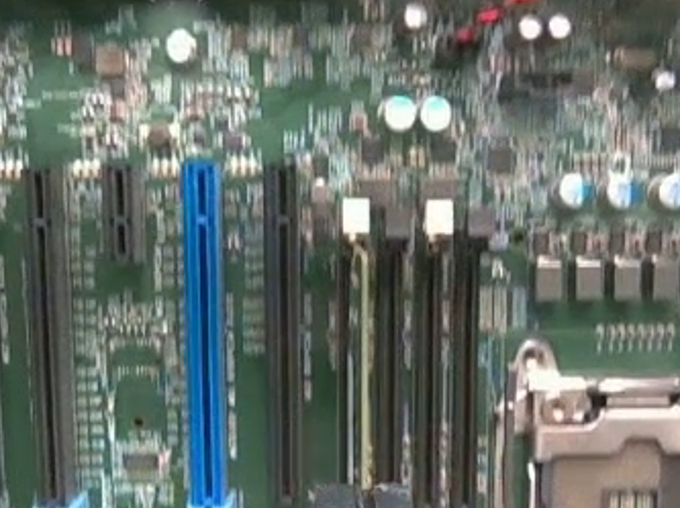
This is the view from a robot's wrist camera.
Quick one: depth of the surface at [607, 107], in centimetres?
21.7
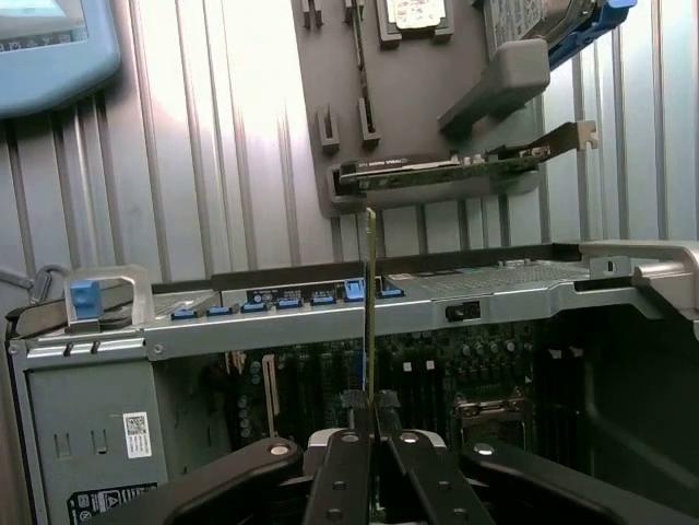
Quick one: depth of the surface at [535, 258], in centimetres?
39.1
